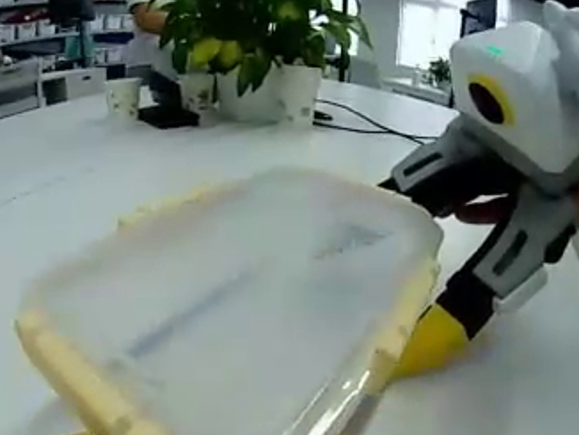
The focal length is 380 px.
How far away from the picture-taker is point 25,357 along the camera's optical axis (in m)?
0.15

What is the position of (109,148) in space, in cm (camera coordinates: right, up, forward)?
(-24.4, 10.3, 47.3)

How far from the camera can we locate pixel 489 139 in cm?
17.9

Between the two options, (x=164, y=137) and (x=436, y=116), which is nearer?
(x=164, y=137)

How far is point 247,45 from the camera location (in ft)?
1.81

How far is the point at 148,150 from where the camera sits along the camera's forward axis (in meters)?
0.47

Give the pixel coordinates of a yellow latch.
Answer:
[119, 423]

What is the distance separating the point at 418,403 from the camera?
0.535ft

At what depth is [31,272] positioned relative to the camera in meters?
0.21

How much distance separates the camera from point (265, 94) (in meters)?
0.63

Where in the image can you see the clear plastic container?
(231, 325)

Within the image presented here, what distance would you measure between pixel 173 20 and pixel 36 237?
1.601 ft

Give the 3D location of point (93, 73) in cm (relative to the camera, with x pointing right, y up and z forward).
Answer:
(-156.3, 126.9, 268.1)

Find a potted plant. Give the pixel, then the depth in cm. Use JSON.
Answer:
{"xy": [249, 32], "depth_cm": 55.5}

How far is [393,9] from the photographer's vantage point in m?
4.97

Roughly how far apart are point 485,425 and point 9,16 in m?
6.04

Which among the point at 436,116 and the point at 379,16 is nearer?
the point at 436,116

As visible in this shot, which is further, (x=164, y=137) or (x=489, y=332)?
(x=164, y=137)

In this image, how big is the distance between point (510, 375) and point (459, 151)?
0.439ft

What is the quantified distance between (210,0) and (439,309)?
1.891ft
